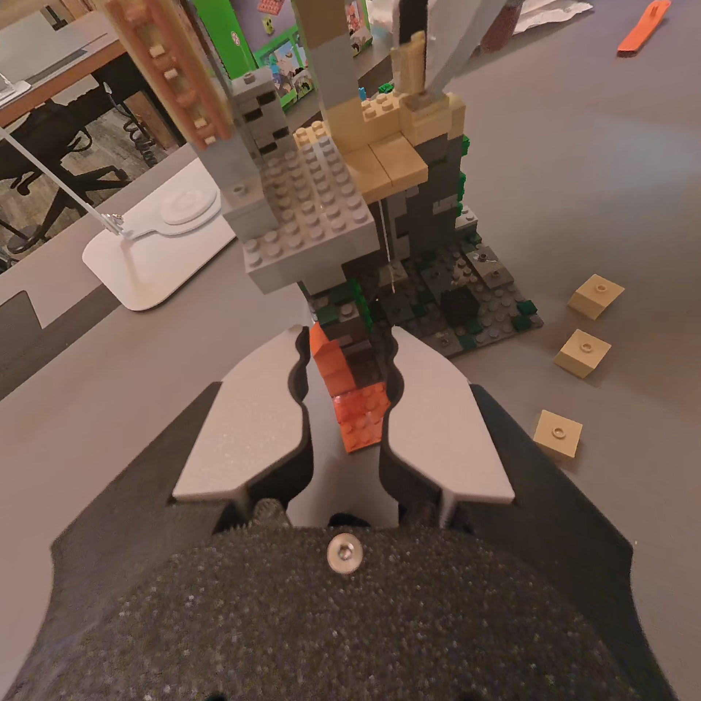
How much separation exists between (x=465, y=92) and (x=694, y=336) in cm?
30.3

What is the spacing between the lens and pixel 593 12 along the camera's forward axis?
315mm

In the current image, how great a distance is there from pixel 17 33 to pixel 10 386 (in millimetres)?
2180

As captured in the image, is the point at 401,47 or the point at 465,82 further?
the point at 465,82

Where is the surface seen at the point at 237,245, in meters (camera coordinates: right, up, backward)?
(-0.104, 0.097, -0.270)

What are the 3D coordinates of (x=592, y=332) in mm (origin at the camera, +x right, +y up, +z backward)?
(133, 10, -162)

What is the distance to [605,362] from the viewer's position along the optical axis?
15.3 centimetres

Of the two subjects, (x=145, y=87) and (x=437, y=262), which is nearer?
(x=437, y=262)

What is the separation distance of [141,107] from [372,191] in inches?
94.35

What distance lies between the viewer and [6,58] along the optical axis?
45.15 inches

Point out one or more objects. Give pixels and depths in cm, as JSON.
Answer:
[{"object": "counter", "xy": [114, 379], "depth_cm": 22.6}, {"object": "lego model", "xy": [341, 212], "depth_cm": 10.7}]

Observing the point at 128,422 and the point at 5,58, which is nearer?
the point at 128,422

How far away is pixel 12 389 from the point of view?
0.25 meters

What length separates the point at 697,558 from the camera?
113 millimetres

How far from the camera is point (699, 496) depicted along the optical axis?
0.12m

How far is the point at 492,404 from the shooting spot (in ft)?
0.28

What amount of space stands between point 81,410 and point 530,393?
0.992 feet

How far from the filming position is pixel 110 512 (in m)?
0.06
